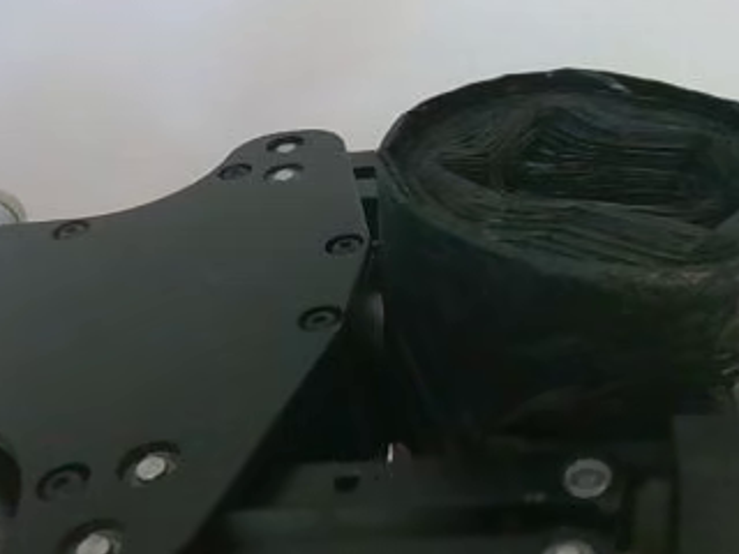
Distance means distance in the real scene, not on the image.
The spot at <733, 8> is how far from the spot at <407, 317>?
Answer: 0.173 meters.
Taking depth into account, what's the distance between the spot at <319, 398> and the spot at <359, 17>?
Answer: 0.217 meters.
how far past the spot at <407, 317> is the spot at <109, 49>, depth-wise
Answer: 0.256 meters.
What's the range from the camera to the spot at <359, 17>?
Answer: 0.306 meters.
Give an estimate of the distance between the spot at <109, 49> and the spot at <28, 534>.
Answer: 0.304 meters.
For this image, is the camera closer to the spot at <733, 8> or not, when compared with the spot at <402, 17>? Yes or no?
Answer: Yes.
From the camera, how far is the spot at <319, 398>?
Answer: 0.113 meters.
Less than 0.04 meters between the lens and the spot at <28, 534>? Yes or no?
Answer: No.
